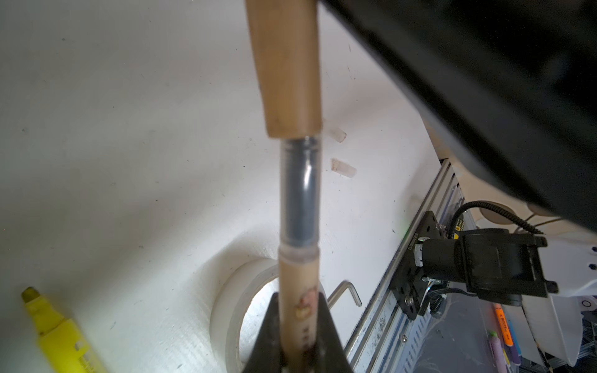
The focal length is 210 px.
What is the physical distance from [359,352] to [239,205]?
0.751ft

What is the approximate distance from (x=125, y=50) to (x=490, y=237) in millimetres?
446

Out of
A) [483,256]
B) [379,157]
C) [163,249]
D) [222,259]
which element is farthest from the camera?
[379,157]

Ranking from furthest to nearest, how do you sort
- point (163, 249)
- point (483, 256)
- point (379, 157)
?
point (379, 157), point (483, 256), point (163, 249)

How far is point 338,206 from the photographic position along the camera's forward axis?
0.284m

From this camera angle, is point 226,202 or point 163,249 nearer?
point 163,249

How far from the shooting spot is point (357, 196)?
0.311 metres

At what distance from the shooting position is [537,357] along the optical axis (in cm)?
55.8

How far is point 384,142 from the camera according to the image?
0.380 m

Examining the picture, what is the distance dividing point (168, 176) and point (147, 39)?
11.7 cm

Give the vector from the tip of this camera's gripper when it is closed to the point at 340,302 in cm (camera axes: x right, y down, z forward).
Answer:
(5.4, 8.3, 16.3)

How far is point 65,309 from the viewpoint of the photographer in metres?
0.130

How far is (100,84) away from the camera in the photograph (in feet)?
0.523

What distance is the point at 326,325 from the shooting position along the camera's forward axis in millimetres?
73

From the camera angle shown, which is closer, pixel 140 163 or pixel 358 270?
pixel 140 163

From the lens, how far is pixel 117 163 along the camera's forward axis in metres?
0.157

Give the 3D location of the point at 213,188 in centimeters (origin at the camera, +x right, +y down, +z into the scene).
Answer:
(-7.9, 0.2, 19.3)

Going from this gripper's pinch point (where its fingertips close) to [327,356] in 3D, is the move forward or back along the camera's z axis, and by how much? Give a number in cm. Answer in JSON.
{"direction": "back", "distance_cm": 3.3}

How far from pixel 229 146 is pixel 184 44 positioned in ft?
0.328

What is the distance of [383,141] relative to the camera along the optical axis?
1.244 ft

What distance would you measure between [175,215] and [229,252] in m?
0.055

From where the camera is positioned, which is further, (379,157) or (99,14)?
(379,157)

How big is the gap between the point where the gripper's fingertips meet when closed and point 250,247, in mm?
119

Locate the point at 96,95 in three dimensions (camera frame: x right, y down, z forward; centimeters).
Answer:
(-15.2, -6.4, 15.6)

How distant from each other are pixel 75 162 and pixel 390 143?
414 mm

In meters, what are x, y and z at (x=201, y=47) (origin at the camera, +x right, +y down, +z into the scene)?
(-0.098, -0.132, 0.210)

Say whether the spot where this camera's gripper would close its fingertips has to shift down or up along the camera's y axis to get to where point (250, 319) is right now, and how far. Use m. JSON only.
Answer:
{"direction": "down", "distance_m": 0.039}
